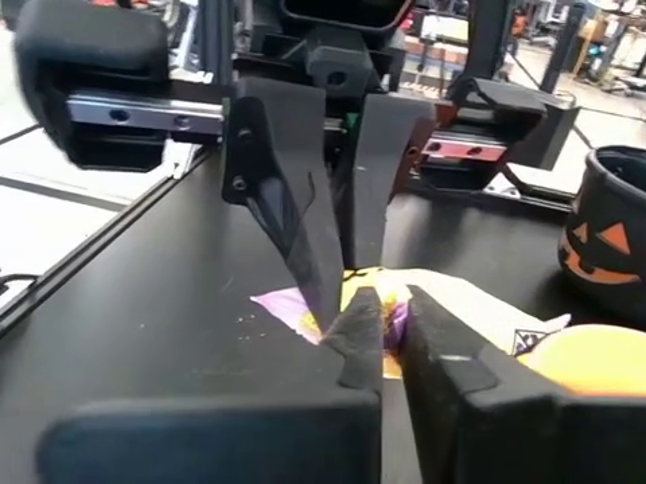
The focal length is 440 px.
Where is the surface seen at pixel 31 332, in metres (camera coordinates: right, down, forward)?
(-0.217, 0.068, 0.335)

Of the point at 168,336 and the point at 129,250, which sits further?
the point at 129,250

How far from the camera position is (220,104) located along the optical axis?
0.509 feet

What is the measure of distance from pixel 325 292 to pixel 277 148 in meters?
0.05

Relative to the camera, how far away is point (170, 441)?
0.116 ft

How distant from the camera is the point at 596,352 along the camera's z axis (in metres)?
0.24

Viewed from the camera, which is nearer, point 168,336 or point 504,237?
point 168,336

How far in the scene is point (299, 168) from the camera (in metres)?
0.14

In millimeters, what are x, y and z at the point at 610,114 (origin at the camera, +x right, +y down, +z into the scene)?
(2823, -1250, 4117)

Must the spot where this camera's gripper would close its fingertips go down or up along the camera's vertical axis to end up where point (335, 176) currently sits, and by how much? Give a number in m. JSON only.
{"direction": "up", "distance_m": 0.041}

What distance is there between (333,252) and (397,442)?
0.703ft

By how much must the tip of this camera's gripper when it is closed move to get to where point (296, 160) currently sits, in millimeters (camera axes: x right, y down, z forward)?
(-24, -43, 29)

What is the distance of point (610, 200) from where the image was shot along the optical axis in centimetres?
38.1

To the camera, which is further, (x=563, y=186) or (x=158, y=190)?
(x=563, y=186)

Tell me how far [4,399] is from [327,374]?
0.32 m

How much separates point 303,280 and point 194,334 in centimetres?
24.3

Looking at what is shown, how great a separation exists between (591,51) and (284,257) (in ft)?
18.34

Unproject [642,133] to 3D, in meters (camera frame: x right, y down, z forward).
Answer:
(2.875, -0.975, 3.751)

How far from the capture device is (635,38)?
4.30 meters

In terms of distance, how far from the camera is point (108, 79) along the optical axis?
0.14 metres

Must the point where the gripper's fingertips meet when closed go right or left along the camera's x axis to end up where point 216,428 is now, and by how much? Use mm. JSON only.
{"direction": "left", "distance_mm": 25}

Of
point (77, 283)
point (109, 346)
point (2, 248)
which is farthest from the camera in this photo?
point (2, 248)

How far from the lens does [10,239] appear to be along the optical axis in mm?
1682

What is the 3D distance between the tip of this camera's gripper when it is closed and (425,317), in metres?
0.03

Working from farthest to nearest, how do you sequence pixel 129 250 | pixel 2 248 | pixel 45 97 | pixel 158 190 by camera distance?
pixel 2 248 → pixel 158 190 → pixel 129 250 → pixel 45 97

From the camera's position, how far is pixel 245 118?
0.14m

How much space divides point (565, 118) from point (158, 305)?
8.084 ft
